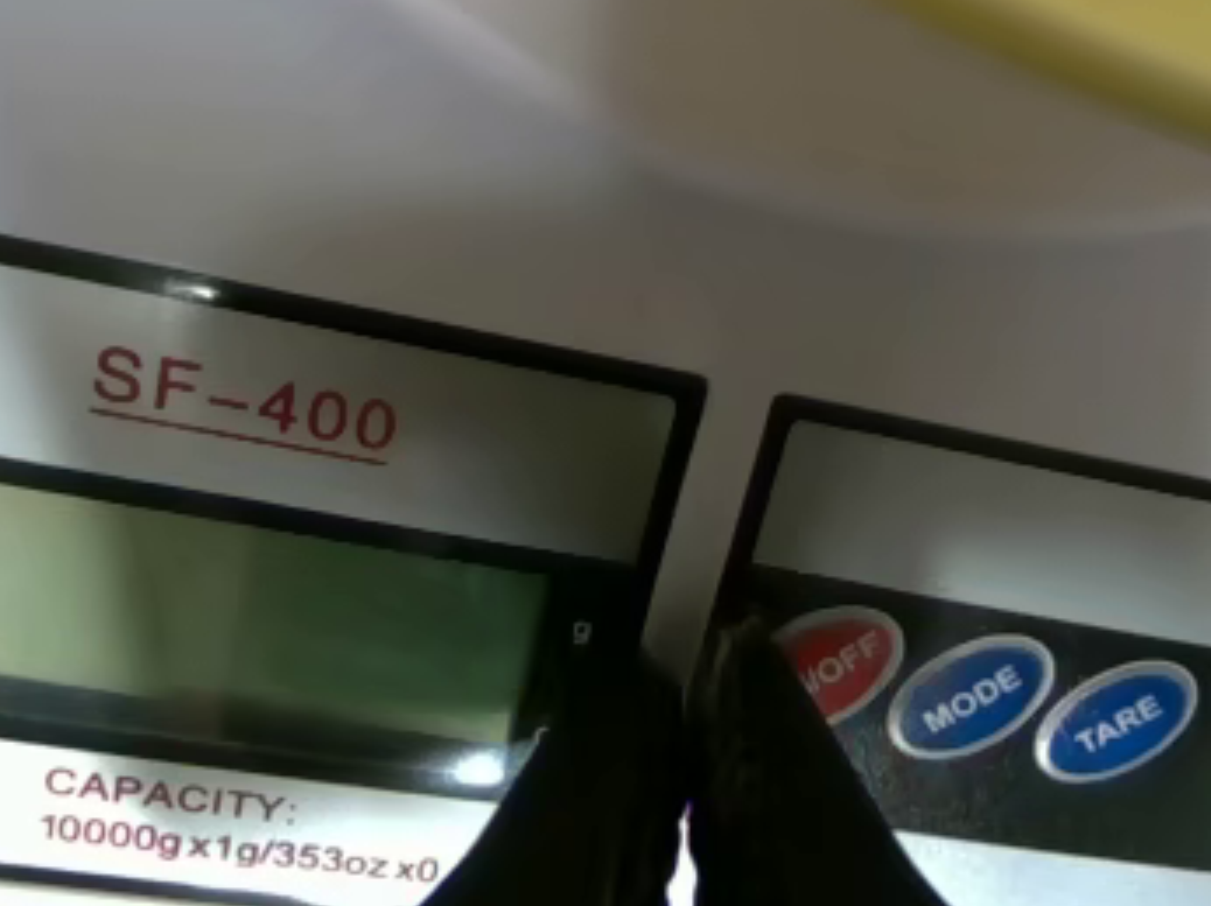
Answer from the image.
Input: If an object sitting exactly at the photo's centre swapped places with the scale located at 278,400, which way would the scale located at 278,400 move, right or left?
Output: right
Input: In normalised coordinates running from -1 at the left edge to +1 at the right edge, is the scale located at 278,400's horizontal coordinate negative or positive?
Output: negative
